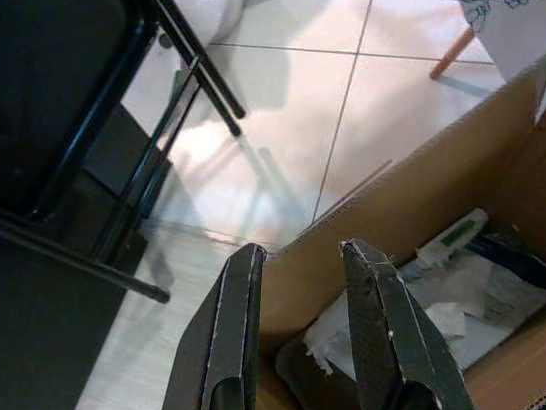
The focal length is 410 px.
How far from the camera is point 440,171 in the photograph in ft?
1.433

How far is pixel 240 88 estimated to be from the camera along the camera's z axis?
3.285 feet

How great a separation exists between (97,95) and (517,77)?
0.538 metres

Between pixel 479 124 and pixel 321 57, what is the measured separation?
64.6 centimetres

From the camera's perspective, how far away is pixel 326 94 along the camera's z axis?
93.5cm

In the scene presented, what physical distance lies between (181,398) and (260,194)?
80.4 centimetres

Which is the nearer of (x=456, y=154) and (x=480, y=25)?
(x=456, y=154)

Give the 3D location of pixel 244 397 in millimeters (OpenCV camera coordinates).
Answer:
(-5, 31, 65)

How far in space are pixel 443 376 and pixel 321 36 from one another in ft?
3.424

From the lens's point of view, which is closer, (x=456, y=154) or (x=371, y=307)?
(x=371, y=307)

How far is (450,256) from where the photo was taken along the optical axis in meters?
0.627

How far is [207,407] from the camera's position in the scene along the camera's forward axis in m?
0.062

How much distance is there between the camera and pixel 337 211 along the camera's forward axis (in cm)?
37.9

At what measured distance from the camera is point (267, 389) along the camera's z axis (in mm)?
475

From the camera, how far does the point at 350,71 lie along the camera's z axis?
0.946m

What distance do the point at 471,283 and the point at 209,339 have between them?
608 mm

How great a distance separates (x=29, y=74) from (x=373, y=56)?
71.3 centimetres

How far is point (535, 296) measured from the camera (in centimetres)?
56.0

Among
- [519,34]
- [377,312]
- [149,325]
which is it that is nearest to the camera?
[377,312]

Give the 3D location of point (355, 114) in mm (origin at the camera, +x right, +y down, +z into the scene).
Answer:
(180, -197, 896)

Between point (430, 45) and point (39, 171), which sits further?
point (430, 45)

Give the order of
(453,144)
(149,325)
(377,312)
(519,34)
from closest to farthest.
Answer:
(377,312) < (453,144) < (519,34) < (149,325)

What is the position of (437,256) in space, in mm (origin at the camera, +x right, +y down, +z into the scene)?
(250, 78, 619)
